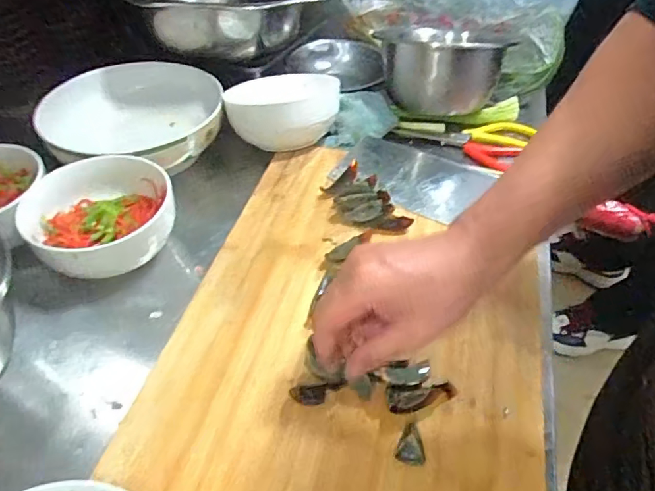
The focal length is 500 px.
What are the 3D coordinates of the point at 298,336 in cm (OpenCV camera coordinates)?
(-2.5, 8.1, 44.9)

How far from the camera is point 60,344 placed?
54.4cm

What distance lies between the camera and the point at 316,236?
0.535 meters

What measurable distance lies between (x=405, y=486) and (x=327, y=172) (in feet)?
1.193

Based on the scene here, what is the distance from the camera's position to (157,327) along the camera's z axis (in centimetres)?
60.7

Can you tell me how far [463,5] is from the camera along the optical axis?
0.765m

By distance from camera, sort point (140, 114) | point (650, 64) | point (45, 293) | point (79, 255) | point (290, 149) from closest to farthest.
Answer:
point (650, 64) < point (79, 255) < point (45, 293) < point (290, 149) < point (140, 114)

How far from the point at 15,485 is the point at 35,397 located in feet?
0.274

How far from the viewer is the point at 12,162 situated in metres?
0.584

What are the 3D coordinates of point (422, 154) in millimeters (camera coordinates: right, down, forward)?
(123, -118, 651)

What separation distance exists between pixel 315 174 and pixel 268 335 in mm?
229

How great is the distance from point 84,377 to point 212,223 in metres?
0.236

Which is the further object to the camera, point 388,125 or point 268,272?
point 388,125

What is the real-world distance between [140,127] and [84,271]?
323 millimetres

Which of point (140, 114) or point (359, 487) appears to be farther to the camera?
point (140, 114)

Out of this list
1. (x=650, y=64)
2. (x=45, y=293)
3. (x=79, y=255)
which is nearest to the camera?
(x=650, y=64)

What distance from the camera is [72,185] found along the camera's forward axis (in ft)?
1.779

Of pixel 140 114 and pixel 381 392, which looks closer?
pixel 381 392

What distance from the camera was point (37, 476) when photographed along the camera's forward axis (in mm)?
511

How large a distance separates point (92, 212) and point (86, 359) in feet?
0.539

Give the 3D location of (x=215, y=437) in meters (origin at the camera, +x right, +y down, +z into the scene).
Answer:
(-0.085, 0.146, 0.383)

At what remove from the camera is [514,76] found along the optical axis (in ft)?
2.397

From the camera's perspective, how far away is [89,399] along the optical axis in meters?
0.560
